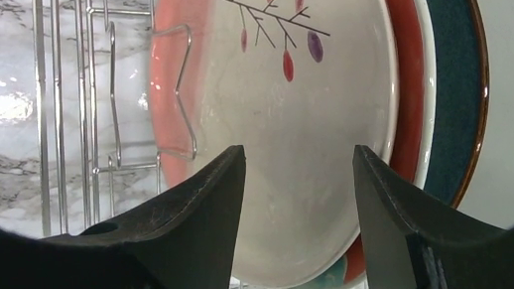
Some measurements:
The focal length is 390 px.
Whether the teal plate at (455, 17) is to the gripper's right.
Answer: yes
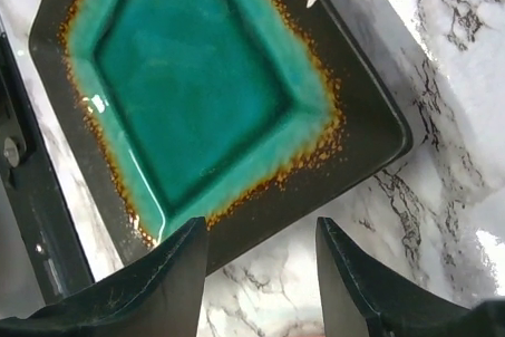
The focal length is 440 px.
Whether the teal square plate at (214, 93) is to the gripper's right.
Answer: no
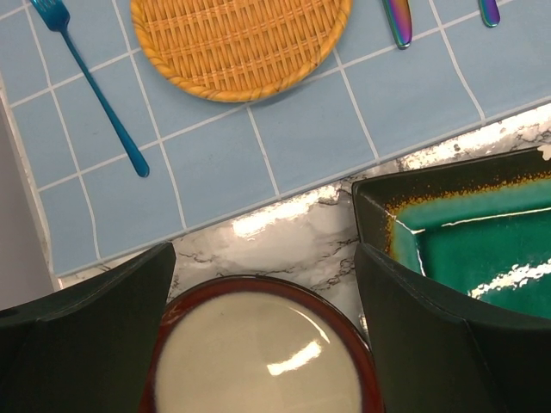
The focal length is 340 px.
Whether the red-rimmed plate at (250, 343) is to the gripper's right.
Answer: no
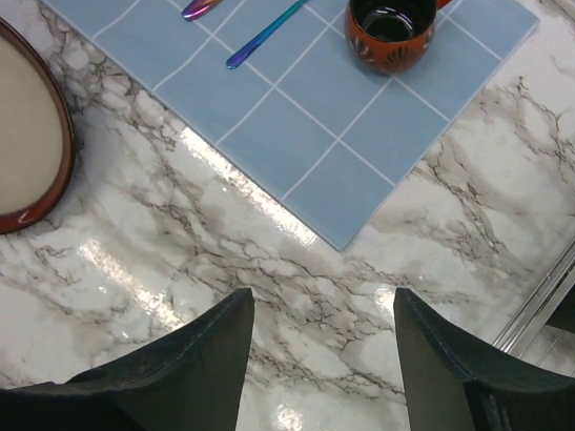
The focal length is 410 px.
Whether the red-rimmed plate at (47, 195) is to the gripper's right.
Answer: no
